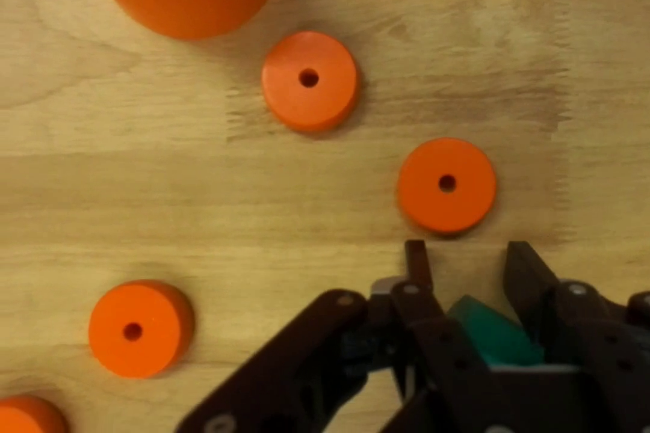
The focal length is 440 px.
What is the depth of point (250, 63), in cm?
17.6
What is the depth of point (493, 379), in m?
0.082
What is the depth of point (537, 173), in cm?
17.5
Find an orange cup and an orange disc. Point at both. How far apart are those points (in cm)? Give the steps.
Orange cup: pixel (180, 18), depth ≈ 16.1 cm
Orange disc: pixel (309, 70), depth ≈ 16.6 cm
Gap in the image plane ≈ 4.9 cm
Depth gap = 16.6 - 16.1 = 0.5 cm
Distance = √(gap in the image plane² + depth gap²) = √(4.9² + 0.5²) = 4.9 cm
